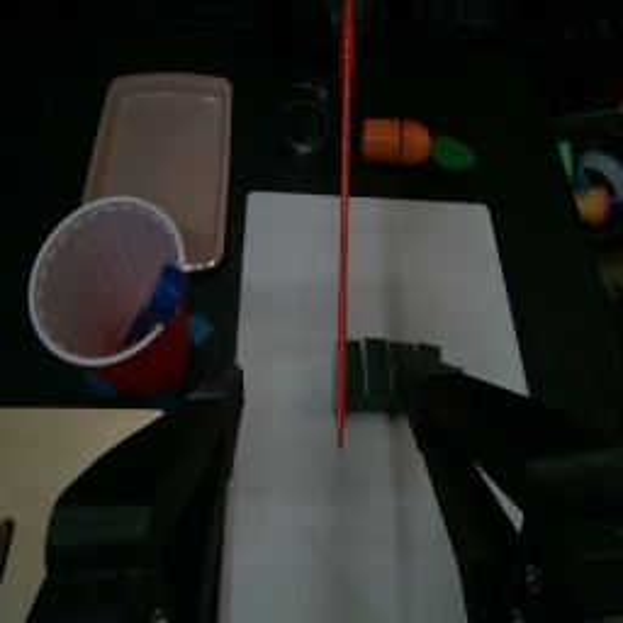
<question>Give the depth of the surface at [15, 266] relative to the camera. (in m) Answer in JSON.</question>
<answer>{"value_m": 0.407}</answer>
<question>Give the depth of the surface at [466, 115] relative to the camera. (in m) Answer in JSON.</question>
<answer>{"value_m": 0.538}</answer>
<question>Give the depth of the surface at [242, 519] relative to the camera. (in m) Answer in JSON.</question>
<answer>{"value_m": 0.332}</answer>
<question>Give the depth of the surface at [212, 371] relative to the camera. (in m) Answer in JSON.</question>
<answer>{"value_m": 0.380}</answer>
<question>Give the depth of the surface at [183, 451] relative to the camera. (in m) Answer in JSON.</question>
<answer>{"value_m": 0.087}</answer>
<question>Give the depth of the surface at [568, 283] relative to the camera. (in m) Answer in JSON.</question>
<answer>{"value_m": 0.445}</answer>
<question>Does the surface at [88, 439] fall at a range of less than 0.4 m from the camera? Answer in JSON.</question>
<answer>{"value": true}</answer>
